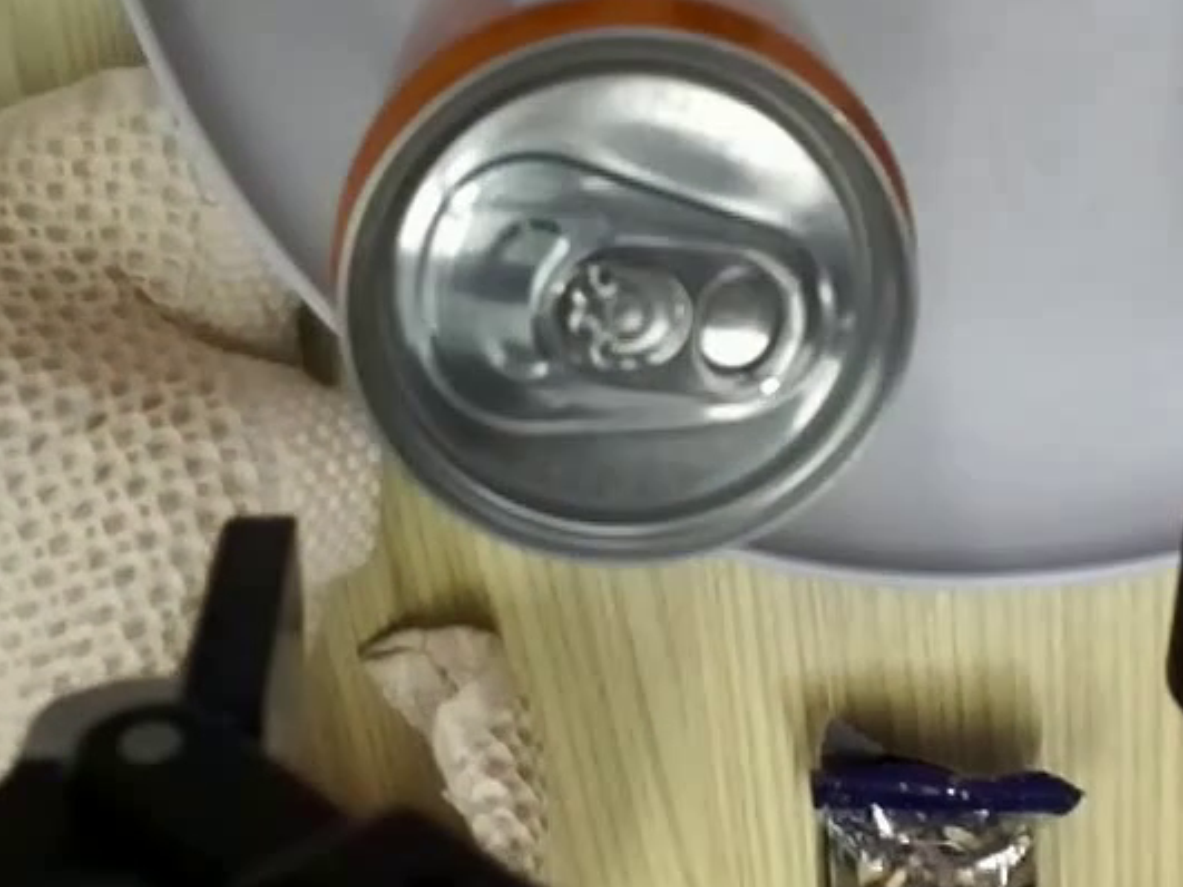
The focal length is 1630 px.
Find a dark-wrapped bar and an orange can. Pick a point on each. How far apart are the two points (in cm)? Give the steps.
Dark-wrapped bar: pixel (930, 856), depth ~ 28.6 cm
Orange can: pixel (631, 295), depth ~ 15.3 cm
Offset across the image ~ 11.4 cm
Depth offset = 28.6 - 15.3 = 13.3 cm
Straight-line distance = sqrt(offset across the image**2 + depth offset**2) = sqrt(11.4**2 + 13.3**2) = 17.5 cm
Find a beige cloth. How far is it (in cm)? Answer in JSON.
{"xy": [18, 455], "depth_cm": 23.4}
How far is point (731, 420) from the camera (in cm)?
15.7
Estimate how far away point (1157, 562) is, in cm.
26.0
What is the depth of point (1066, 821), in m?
0.300
